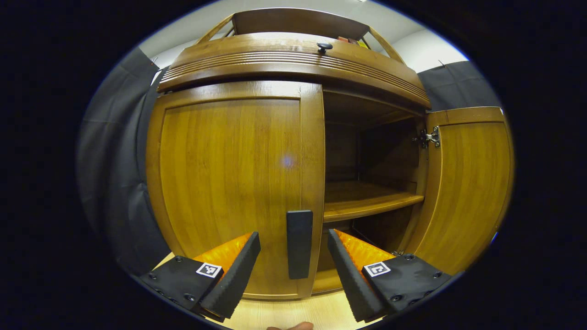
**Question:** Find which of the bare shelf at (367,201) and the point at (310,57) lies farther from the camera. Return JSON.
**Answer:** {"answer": "bare shelf at (367,201)"}

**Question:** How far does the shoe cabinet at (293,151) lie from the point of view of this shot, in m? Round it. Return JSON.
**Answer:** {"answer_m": 0.18}

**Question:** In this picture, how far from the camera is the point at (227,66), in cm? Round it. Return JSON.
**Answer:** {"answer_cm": 15}

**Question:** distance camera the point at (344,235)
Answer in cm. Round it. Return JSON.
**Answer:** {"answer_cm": 13}

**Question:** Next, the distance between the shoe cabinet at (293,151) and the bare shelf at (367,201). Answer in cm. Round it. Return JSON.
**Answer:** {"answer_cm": 20}

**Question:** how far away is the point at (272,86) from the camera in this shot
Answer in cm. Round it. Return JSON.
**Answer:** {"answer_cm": 17}

